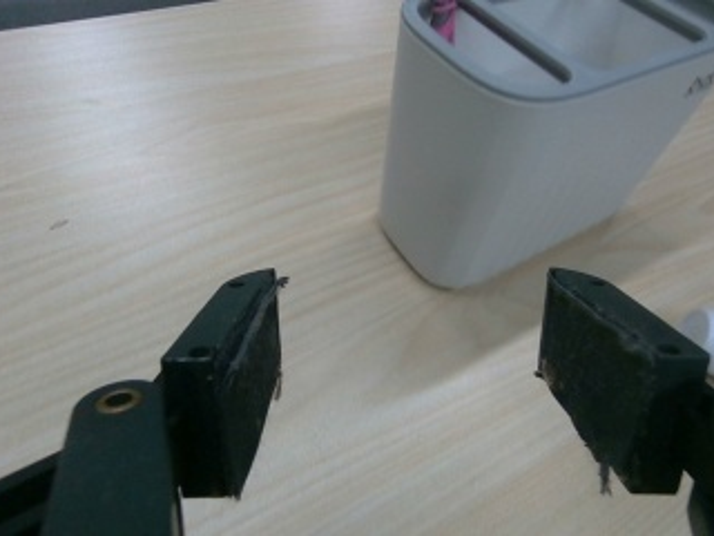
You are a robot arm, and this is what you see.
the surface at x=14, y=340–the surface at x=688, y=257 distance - 34 centimetres
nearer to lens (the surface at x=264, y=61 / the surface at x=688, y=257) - the surface at x=688, y=257
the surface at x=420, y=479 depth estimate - 18 centimetres
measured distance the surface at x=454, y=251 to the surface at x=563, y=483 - 10 centimetres
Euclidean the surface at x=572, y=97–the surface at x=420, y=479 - 15 centimetres
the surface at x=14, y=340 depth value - 20 centimetres
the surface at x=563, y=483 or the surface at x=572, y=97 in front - the surface at x=572, y=97
